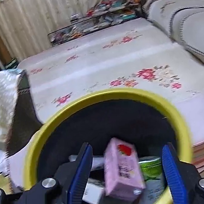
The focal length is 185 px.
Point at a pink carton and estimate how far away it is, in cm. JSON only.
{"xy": [123, 170], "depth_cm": 28.4}
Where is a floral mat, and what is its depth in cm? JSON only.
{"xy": [128, 74], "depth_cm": 123.4}
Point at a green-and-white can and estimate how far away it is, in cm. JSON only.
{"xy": [151, 167], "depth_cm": 31.9}
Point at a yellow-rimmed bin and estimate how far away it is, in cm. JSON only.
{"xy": [181, 122], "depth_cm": 22.0}
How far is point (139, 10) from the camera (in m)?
2.210
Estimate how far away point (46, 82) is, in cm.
147.8
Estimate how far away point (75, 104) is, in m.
0.301
